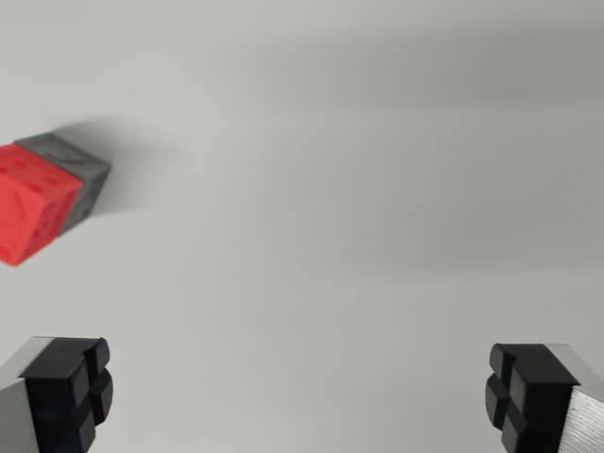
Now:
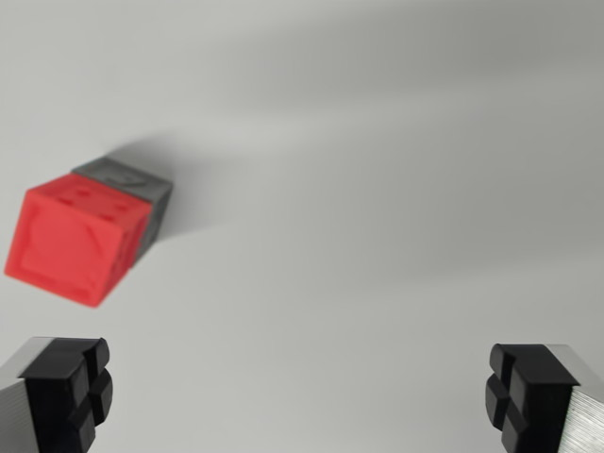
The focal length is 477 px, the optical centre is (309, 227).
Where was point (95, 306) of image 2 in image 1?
[15, 265]
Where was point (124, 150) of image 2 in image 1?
[69, 129]
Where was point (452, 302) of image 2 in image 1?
[355, 304]
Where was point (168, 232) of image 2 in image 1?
[102, 209]
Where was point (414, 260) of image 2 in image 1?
[325, 263]
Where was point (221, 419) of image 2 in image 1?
[134, 388]
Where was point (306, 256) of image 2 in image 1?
[228, 246]
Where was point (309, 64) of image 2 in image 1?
[246, 75]
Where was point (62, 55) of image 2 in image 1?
[22, 35]
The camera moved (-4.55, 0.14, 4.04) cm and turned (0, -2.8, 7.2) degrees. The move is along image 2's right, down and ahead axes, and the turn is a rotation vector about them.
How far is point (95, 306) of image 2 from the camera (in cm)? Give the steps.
Same point in image 1: (15, 265)
Lens distortion: small
Without the rotation = (15, 265) rotated by (0, 2.8, -7.2) degrees = (53, 298)
Disparity in x = 53 - 95 = -42 px
Pixels from centre = 53 - 309 = -256 px
Depth = (focal length × move right - pixels from centre × move ahead) / disparity = (477 × (-4.55) - (-256) × 4.04) / (-42) = (-2170.35 - (-1034.24)) / (-42) = -1136.11 / (-42) = 27.1 cm
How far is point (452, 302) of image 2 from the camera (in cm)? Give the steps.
Same point in image 1: (355, 304)
Lens distortion: small
Without the rotation = (355, 304) rotated by (0, 2.8, -7.2) degrees = (388, 297)
Disparity in x = 388 - 452 = -64 px
Pixels from centre = 388 - 309 = 79 px
Depth = (focal length × move right - pixels from centre × move ahead) / disparity = (477 × (-4.55) - 79 × 4.04) / (-64) = (-2170.35 - 319.16) / (-64) = -2489.51 / (-64) = 38.9 cm
